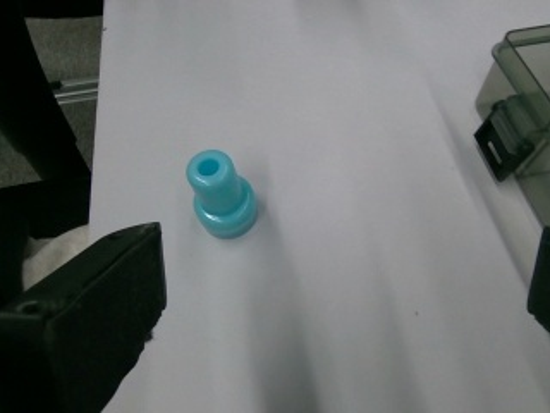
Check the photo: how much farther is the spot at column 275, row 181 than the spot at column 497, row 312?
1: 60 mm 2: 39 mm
2: 39 mm
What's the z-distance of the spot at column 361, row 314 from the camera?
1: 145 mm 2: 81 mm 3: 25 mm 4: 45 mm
1: 145 mm
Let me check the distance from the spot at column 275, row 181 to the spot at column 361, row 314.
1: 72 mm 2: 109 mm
1: 72 mm
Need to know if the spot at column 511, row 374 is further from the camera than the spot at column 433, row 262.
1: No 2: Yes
1: No
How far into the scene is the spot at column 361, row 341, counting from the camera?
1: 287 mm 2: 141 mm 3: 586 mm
2: 141 mm
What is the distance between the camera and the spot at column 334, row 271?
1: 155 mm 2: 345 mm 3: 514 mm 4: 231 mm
1: 155 mm
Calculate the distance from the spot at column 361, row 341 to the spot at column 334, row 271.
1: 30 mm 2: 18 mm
1: 30 mm
